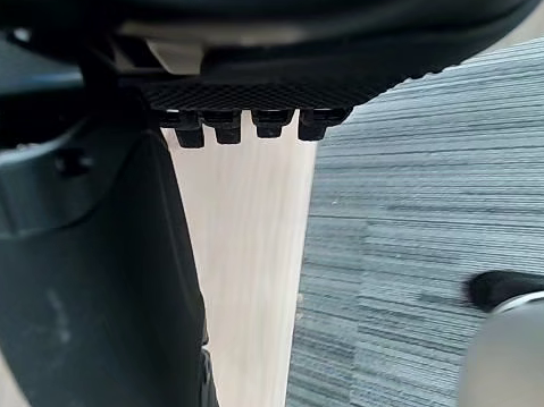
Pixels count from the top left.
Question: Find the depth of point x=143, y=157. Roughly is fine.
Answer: 53mm

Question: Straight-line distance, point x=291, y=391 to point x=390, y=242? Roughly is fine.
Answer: 341mm

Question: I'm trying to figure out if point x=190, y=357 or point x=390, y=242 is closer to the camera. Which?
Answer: Point x=190, y=357

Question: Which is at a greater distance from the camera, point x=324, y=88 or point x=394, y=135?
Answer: Point x=394, y=135

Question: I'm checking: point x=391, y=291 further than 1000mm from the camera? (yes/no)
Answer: No

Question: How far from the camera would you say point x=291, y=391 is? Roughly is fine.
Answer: 653mm

